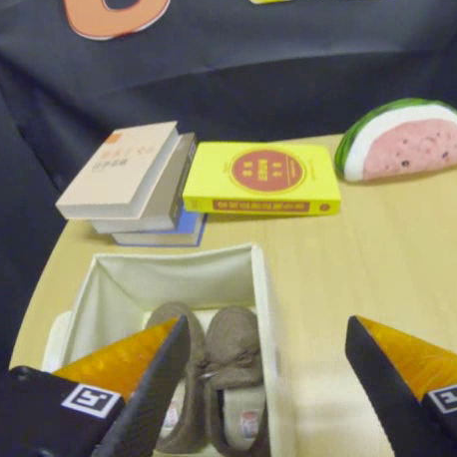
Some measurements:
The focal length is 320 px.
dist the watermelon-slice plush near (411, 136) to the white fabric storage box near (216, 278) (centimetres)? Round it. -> Approximately 44 cm.
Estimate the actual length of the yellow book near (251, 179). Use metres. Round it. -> Maybe 0.27 m.
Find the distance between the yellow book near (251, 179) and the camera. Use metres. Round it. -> Its depth is about 0.56 m.
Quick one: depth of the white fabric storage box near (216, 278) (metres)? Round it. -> The camera is 0.35 m from the white fabric storage box near (216, 278).
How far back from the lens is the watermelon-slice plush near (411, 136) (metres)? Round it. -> 0.55 m.
